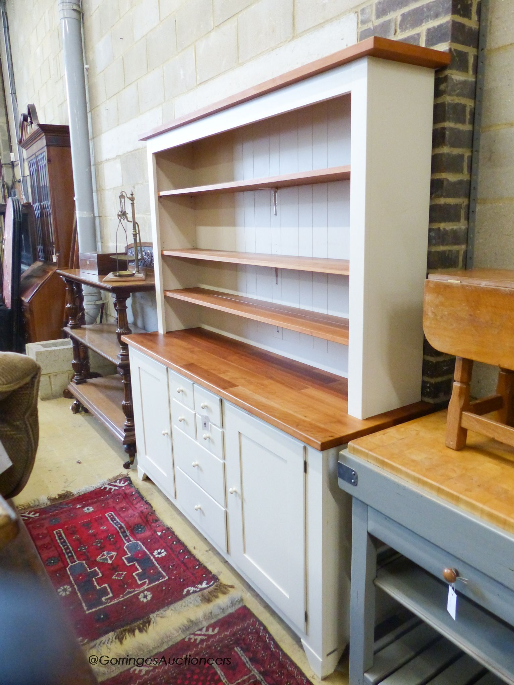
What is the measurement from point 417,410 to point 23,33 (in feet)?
22.4

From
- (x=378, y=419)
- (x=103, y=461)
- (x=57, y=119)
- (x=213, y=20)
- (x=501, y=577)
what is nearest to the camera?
(x=501, y=577)

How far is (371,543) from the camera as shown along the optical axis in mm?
1388

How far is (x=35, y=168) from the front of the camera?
5160 millimetres

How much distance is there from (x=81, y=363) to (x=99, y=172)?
1.65 meters

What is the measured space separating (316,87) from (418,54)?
0.95 ft

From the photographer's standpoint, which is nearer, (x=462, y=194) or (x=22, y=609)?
(x=22, y=609)

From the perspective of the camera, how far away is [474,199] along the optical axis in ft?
5.17

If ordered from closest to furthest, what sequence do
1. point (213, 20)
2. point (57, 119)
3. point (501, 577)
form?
point (501, 577) < point (213, 20) < point (57, 119)

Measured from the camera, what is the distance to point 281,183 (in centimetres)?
189

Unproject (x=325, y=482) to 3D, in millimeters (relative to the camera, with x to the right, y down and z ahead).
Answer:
(192, 395, 1442)

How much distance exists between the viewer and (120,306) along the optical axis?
2.85 m

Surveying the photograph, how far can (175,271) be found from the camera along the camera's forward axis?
2.74 m

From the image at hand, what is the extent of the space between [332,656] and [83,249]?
368cm

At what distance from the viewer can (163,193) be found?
254cm

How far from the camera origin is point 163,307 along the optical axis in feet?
8.97

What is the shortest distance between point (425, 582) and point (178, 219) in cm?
206

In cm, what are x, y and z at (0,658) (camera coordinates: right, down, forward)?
(-48, 59, 96)

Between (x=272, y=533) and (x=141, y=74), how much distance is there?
9.92 ft

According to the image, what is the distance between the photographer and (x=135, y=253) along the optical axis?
3.06 metres

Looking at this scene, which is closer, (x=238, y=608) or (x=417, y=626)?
(x=417, y=626)

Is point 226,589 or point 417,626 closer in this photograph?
point 417,626

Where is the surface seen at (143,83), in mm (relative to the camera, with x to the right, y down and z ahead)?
(-739, -1690, 3344)
